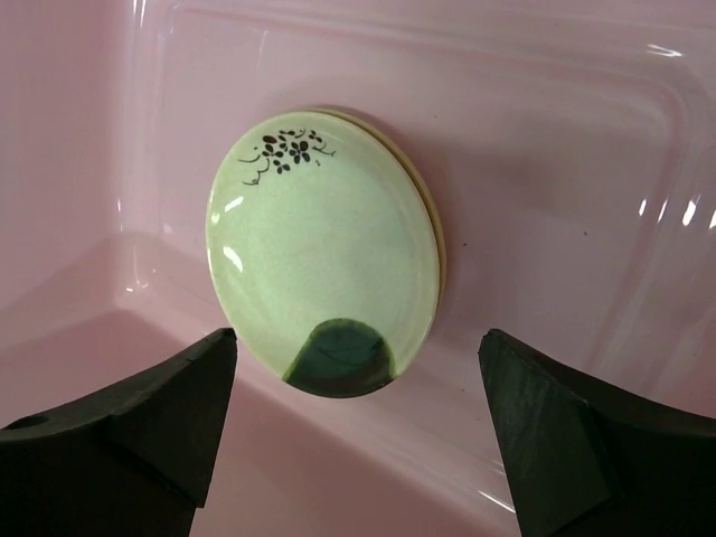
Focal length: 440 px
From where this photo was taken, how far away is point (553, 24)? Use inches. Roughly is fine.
7 in.
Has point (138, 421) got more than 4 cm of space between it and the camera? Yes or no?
Yes.
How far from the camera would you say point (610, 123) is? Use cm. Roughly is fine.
17 cm.
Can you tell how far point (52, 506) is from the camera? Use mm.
61 mm.
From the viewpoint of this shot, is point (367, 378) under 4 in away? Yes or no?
No.
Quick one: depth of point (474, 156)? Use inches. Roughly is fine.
8 in.
